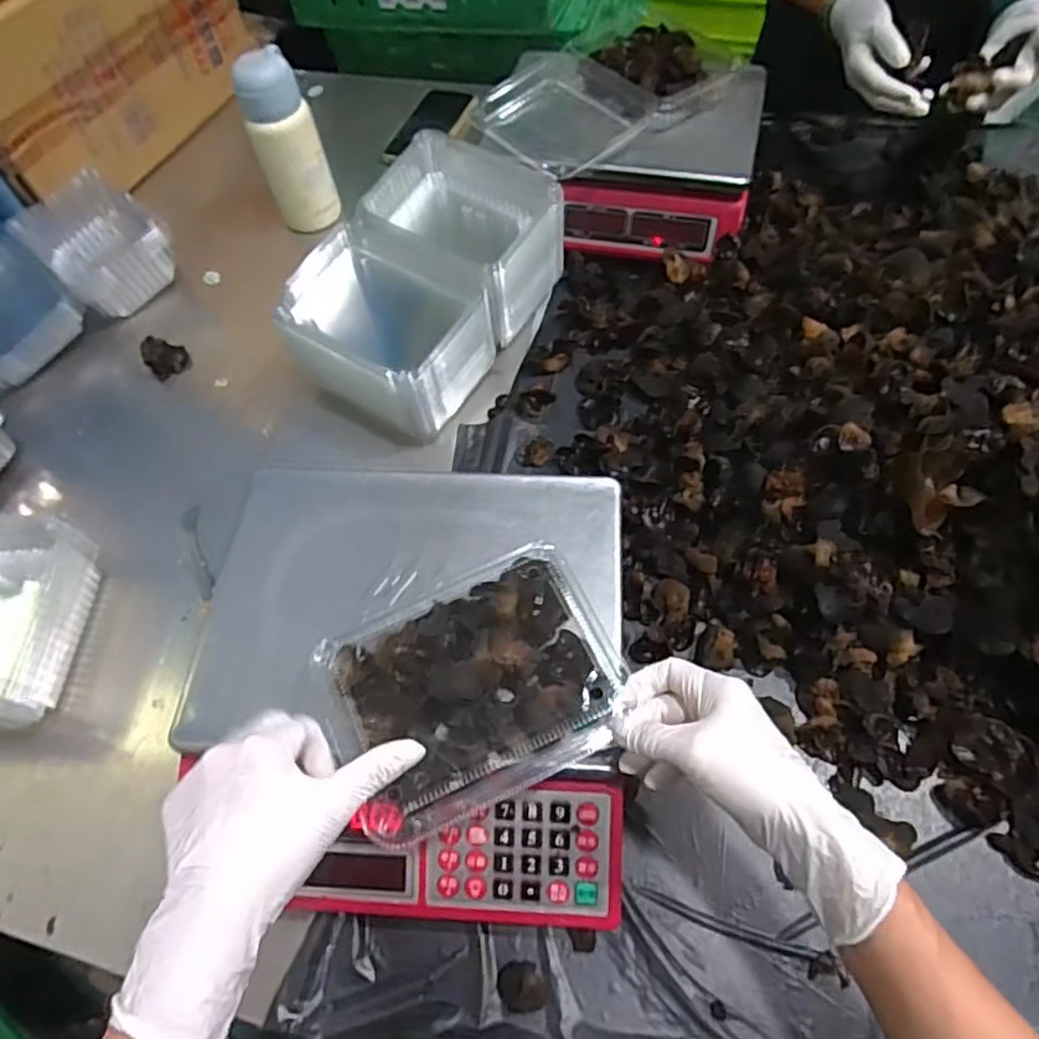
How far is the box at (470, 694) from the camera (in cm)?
42.7
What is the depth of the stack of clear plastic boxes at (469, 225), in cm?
72.6
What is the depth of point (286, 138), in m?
0.767
